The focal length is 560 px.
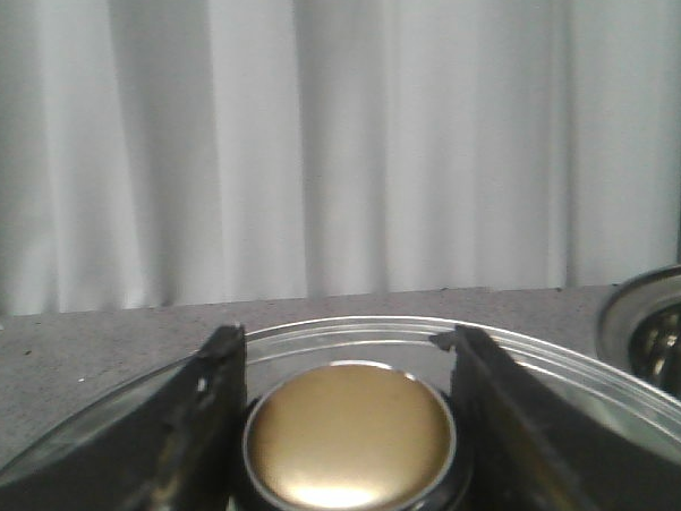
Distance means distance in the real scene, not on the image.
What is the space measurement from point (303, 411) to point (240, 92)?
1.748 ft

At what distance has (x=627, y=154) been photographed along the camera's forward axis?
1.992 ft

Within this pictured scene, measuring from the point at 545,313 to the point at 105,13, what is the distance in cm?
54.6

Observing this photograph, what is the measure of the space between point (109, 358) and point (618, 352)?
473 millimetres

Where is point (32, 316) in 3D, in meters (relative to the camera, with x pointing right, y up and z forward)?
(-0.360, -0.071, 0.669)

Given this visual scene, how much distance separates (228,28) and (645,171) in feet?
1.545

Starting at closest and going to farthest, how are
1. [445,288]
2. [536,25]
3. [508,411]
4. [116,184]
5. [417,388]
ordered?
1. [508,411]
2. [417,388]
3. [536,25]
4. [116,184]
5. [445,288]

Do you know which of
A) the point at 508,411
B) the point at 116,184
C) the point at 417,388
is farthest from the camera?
the point at 116,184

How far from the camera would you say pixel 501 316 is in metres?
0.596

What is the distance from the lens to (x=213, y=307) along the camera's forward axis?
661 mm

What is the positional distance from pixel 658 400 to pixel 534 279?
0.460 m

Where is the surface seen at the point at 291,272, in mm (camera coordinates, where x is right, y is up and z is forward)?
(-57, -20, 655)

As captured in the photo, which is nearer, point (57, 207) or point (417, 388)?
point (417, 388)

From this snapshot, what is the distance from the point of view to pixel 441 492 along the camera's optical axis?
3.33 inches

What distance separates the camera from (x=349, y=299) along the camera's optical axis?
0.658m

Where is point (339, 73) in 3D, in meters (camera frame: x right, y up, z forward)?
(-0.001, 0.197, 0.596)

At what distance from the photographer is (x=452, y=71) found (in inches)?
22.80

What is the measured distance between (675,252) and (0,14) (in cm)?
78.2

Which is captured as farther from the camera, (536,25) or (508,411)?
(536,25)

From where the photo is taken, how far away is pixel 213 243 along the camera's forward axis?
648 millimetres

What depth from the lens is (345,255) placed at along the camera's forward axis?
25.82 inches

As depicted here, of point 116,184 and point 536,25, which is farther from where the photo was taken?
point 116,184

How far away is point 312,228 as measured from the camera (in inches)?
25.09
